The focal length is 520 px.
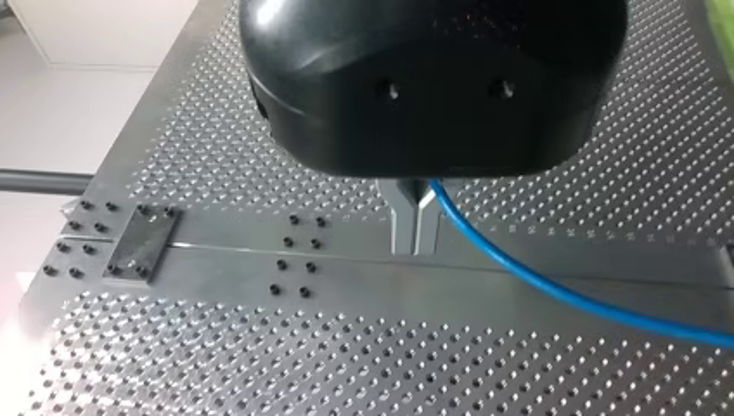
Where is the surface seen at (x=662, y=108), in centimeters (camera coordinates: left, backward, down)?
(-36.7, -67.0, -14.7)

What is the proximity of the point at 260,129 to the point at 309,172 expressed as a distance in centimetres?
10.5

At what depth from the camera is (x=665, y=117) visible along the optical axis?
0.659m

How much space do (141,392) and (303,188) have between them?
269 mm

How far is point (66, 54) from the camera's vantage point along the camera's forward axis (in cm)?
189.1

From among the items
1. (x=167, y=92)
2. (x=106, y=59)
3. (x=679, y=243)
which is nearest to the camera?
(x=679, y=243)

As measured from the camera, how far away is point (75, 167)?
1.654 meters

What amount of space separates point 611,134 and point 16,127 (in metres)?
1.888

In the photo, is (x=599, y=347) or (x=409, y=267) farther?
(x=409, y=267)

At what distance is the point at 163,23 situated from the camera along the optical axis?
1.737 meters

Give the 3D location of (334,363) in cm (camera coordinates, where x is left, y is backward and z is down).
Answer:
(3.4, -47.3, 12.5)

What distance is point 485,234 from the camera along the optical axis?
557mm

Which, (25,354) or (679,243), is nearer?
(25,354)

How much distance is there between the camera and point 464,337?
1.591ft

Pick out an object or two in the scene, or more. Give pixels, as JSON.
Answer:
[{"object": "thin blue cable", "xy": [554, 281]}]

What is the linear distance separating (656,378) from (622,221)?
0.571ft

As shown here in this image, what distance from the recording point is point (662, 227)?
21.80 inches

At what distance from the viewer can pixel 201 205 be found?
598 millimetres
